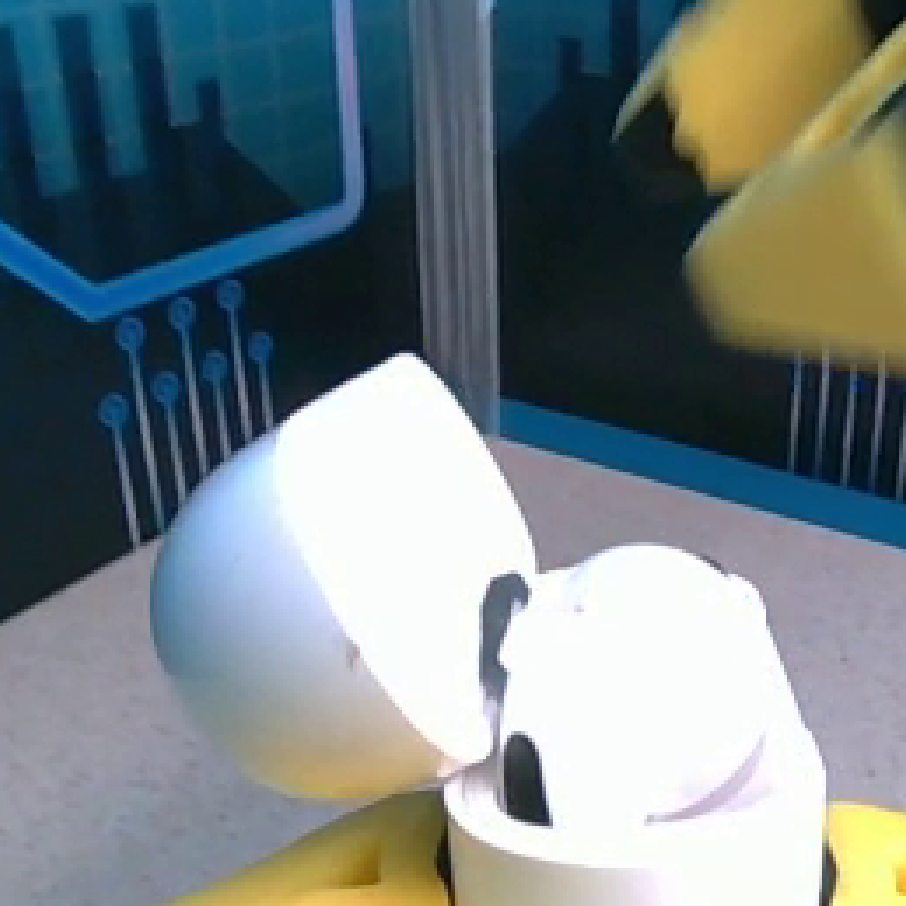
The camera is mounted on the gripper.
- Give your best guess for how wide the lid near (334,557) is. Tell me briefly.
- Edge to edge, the lid near (334,557) spans 2.4 cm.
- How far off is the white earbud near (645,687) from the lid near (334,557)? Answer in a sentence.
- The white earbud near (645,687) lies at a distance from the lid near (334,557) of about 1.8 cm.
